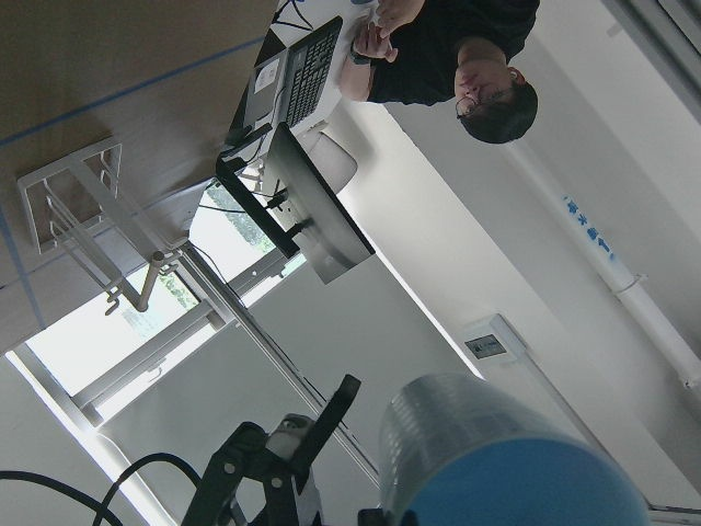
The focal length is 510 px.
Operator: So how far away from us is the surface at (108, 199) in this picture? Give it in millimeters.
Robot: 635mm
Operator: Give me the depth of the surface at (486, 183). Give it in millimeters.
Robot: 2379mm
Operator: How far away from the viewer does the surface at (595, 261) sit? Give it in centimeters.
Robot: 240.5cm
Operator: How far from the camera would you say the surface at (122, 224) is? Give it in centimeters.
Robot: 63.1cm
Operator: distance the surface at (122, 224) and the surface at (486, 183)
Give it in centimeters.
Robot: 200.2cm
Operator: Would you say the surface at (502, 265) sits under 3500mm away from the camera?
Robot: yes
